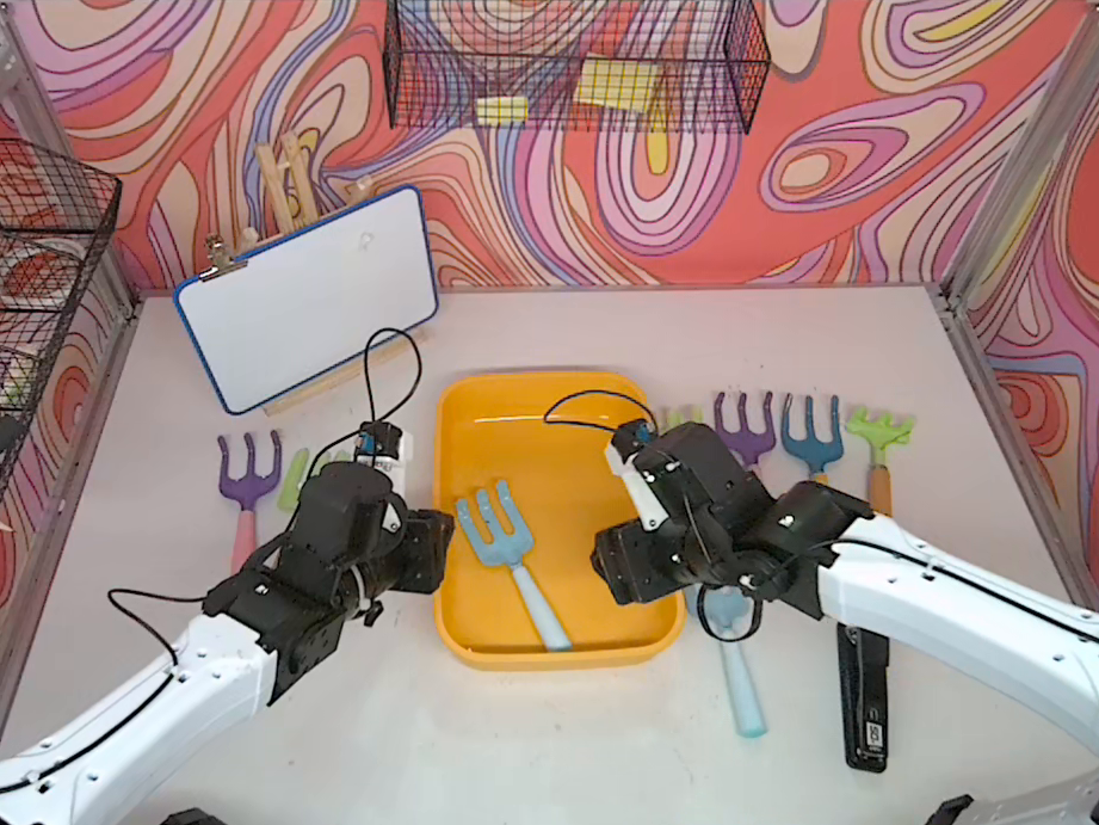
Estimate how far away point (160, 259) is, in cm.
122.3
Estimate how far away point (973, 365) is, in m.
1.189
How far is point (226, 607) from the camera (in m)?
0.596
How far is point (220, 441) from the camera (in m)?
1.050
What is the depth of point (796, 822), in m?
0.816
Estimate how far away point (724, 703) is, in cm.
86.9
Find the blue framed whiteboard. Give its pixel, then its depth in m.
(251, 321), 0.928 m
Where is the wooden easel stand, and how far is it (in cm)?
(285, 194), 92.8 cm
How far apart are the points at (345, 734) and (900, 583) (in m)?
0.569
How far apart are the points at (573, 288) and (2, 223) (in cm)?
71.4
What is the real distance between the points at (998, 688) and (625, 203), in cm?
78.9
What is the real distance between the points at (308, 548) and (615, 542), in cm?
25.7
